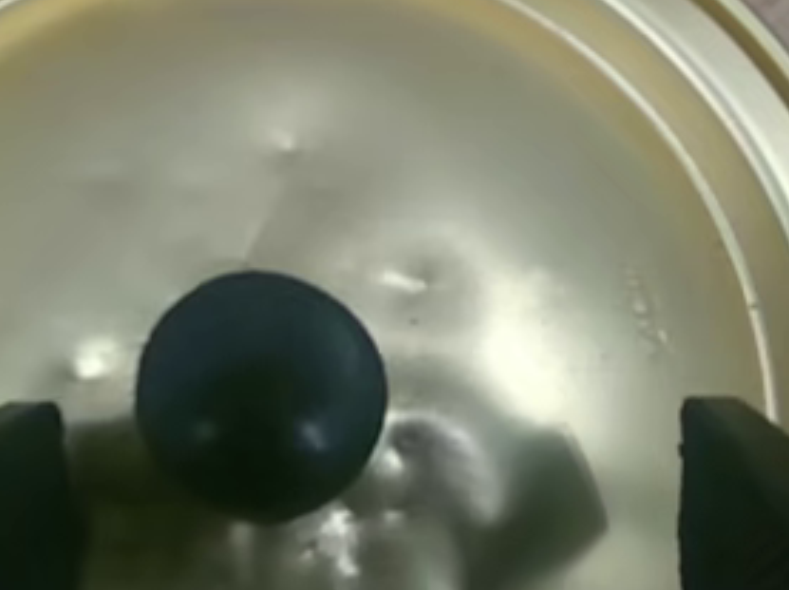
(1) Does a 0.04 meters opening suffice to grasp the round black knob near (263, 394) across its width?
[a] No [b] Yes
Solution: b
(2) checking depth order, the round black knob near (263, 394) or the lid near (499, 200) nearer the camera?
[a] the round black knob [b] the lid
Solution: a
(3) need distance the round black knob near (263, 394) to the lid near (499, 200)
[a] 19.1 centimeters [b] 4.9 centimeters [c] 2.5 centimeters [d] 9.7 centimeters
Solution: b
